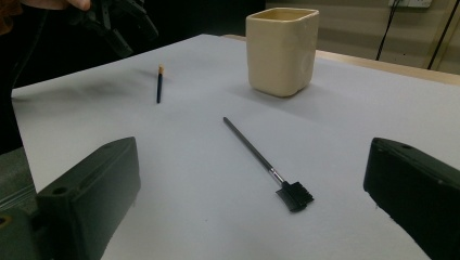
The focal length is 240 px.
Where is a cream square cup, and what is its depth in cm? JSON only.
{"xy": [281, 28], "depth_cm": 29.2}
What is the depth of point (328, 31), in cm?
144.7
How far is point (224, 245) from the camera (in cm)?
17.8
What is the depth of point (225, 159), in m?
0.256
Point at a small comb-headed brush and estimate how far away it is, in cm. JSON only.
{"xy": [294, 194], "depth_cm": 20.6}
